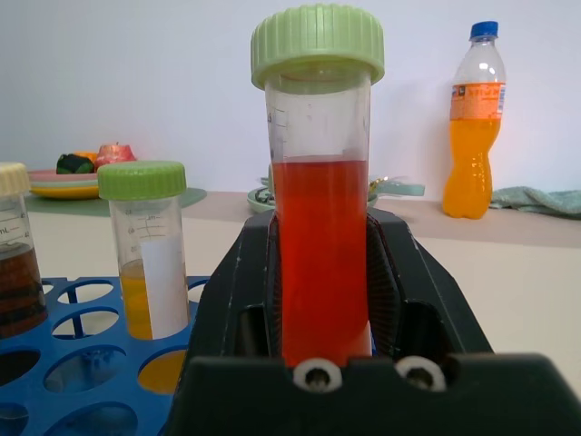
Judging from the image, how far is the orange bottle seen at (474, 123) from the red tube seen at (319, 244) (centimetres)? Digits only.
46.2
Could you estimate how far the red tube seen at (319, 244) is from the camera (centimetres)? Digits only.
8.4
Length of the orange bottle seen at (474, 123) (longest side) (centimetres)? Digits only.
25.1
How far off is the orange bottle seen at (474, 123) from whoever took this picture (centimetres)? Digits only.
46.3
